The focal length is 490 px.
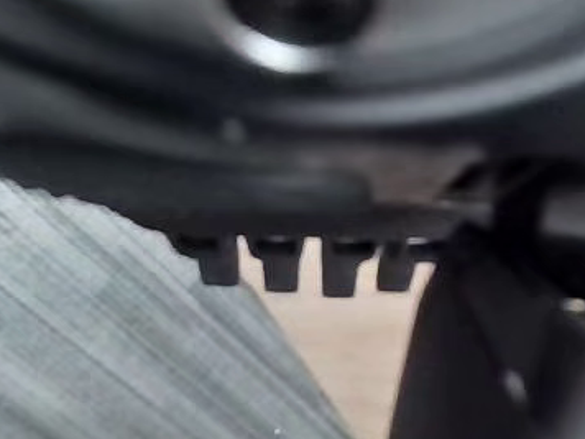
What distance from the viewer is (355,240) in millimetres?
91

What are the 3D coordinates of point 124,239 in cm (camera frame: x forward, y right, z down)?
(50.9, -16.9, 2.3)

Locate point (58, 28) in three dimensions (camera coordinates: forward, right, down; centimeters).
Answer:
(4.8, -2.0, -1.6)

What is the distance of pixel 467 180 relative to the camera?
0.201 ft

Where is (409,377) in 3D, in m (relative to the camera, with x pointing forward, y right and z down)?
(0.063, 0.016, 0.021)

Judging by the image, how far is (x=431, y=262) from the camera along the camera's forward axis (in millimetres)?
95

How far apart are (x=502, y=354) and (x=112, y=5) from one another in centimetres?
4.9

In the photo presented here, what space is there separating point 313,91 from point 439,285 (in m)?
0.030

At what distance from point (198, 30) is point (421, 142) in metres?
0.025

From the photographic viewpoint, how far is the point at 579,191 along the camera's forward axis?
0.179 ft

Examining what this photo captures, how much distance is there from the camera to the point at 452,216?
0.070 m

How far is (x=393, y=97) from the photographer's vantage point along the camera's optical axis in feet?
0.169

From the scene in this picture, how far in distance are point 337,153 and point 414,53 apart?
1.3 cm

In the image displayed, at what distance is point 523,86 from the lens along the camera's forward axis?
51mm

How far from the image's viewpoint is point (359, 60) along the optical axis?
0.050 m

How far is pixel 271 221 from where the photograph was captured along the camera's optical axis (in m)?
0.077
